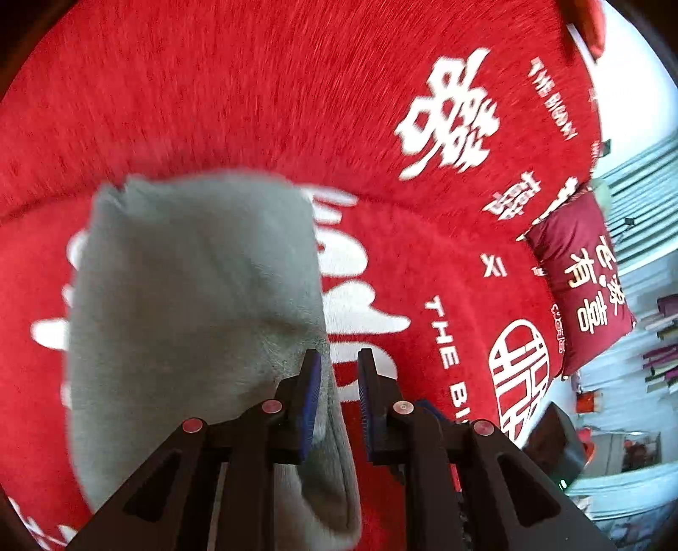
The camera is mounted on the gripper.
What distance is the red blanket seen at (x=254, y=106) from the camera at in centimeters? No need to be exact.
16
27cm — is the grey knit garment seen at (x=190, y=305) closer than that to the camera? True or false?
True.
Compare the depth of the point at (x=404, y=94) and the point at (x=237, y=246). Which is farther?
point at (x=404, y=94)
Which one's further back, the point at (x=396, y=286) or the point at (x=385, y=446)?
point at (x=396, y=286)
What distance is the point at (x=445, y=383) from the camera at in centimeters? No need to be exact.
29
